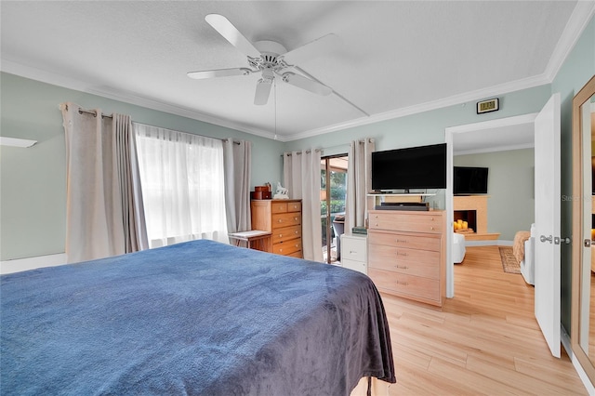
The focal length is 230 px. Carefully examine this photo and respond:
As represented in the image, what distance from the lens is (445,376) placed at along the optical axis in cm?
170

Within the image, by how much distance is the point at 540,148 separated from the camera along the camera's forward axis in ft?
7.09

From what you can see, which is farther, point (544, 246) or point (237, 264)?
point (544, 246)

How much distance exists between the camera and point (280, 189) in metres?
4.29

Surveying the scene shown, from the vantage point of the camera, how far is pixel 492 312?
100.0 inches

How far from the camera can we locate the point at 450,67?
2.20 meters

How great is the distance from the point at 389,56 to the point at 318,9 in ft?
2.78

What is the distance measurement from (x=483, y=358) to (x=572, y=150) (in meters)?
1.76

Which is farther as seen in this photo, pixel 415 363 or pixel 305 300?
pixel 415 363

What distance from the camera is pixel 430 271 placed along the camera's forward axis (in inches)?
105

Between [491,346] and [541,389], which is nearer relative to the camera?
[541,389]

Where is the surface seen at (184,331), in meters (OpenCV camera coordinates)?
(-0.41, 0.48, 0.84)

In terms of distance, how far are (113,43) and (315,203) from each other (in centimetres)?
332

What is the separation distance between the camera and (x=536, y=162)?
2.31 m

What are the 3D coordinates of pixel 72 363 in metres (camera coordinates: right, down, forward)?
(-0.65, 0.48, 0.67)

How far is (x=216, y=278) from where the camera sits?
1352 mm

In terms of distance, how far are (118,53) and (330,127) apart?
9.75ft

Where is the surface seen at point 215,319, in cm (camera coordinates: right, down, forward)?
(-32, 47, 91)

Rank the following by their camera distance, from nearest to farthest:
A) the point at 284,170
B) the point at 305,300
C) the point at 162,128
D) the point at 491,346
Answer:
the point at 305,300 < the point at 491,346 < the point at 162,128 < the point at 284,170

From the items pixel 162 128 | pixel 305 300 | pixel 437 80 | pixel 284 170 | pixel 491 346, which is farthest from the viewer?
pixel 284 170

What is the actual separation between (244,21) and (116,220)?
241cm

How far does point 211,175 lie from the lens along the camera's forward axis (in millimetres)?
3600

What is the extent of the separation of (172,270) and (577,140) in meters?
2.95
